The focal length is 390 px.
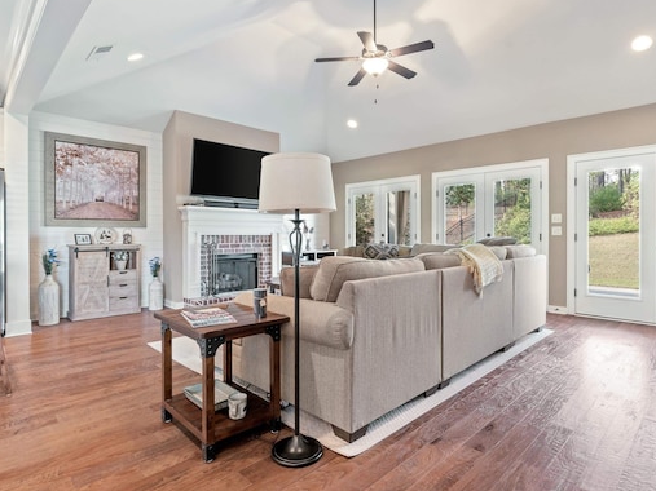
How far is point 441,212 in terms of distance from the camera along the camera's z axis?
6538 mm

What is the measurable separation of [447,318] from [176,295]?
13.8 ft

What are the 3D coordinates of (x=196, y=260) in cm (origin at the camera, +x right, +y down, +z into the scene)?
(-188, 21, 564)

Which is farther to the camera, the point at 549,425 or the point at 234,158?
the point at 234,158

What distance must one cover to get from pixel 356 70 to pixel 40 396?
203 inches

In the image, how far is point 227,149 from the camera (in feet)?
20.0

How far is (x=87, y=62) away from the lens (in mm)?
3602

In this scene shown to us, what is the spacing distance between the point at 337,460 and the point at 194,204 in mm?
4593

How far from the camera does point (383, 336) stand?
86.5 inches

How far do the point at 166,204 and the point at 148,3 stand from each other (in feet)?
11.3

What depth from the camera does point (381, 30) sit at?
15.4ft

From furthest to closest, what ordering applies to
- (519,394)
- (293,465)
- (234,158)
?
(234,158) → (519,394) → (293,465)

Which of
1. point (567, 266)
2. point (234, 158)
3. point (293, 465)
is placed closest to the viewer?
point (293, 465)

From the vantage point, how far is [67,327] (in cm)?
461

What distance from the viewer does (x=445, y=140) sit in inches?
250

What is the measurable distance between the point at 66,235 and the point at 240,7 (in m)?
3.72

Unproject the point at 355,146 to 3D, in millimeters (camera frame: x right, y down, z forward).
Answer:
(533, -1916, 7508)

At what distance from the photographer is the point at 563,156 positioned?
512 centimetres

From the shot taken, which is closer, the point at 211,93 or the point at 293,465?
the point at 293,465

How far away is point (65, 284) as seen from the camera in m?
5.15

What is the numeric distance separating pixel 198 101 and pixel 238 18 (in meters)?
2.04

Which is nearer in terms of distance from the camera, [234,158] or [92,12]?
[92,12]

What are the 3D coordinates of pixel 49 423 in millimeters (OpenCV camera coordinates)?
(-1595, 1021, 2304)
